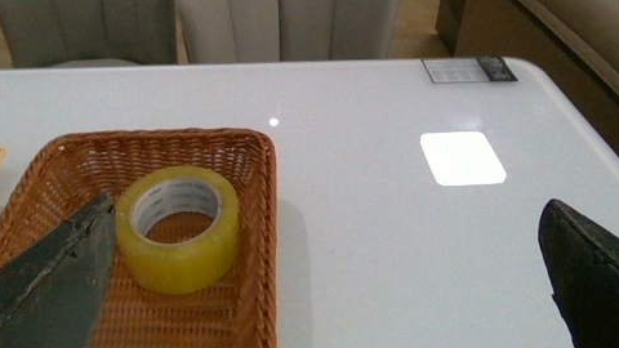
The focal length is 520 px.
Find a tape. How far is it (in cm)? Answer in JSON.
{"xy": [186, 266], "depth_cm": 44.1}
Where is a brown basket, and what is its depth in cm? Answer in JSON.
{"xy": [203, 343], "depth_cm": 41.6}
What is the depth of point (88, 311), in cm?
8.8
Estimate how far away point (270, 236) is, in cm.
43.1
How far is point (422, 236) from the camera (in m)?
0.54
